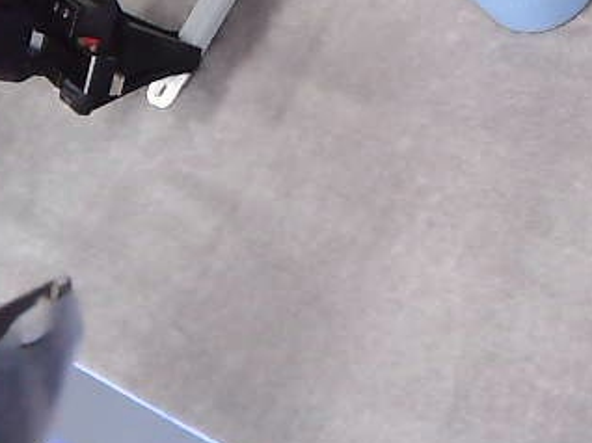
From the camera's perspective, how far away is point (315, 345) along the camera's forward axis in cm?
39.1

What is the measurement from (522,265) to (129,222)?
221mm

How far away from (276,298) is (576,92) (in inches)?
6.69

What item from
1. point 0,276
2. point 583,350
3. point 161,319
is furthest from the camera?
point 0,276

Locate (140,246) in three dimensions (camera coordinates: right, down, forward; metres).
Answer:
(-0.082, 0.013, 0.462)

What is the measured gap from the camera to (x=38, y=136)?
0.529 m

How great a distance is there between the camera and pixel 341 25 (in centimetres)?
43.9

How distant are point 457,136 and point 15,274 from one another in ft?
0.882

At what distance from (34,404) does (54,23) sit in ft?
1.091

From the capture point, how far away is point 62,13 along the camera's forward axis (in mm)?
413

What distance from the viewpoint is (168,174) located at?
1.533 ft

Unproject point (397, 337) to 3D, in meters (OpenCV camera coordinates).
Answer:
(0.045, 0.051, 0.372)

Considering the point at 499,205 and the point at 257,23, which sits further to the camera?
the point at 257,23

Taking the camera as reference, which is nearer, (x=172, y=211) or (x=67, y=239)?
(x=172, y=211)

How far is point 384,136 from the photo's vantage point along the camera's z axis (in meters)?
0.405

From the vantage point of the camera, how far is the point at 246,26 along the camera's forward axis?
0.473 m

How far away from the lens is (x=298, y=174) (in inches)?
16.69
